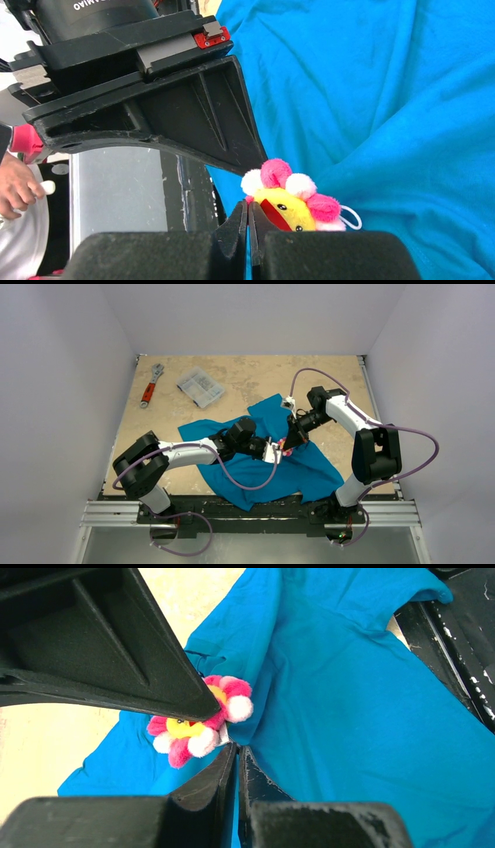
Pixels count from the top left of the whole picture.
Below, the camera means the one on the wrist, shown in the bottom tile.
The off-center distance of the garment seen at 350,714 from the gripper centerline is 0.094 m right.
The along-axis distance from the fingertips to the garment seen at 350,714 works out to 0.063 m.
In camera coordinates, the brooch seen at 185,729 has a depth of 0.134 m.
